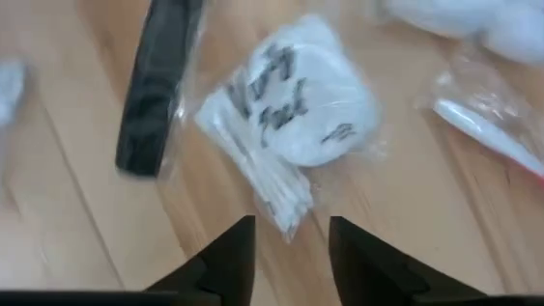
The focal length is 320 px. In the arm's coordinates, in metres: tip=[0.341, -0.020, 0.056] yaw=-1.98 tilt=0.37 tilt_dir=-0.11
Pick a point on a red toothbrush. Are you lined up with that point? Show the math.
Red toothbrush: pixel (495, 135)
Going straight down, the gripper lands at: (294, 210)
Error right in the image ≈ 0.101 m
Error up in the image ≈ 0.039 m
Image right, in the arm's axes = (cos(yaw), sin(yaw)) = (cos(-1.98), sin(-1.98)) = (-0.398, -0.917)
Image up, in the arm's axes = (-sin(yaw), cos(yaw)) = (0.917, -0.398)
Move = error right × image right + error up × image up = 0.101 × (-0.398, -0.917) + 0.039 × (0.917, -0.398) = (-0.004, -0.108) m
Target = tip + move = (0.341, -0.020) + (-0.004, -0.108) = (0.337, -0.128) m
Length of the move = √((-0.004)² + (-0.108)²) = 0.108 m
Lined up (within 0.02 m)? 0.108 ≥ 0.02, so no
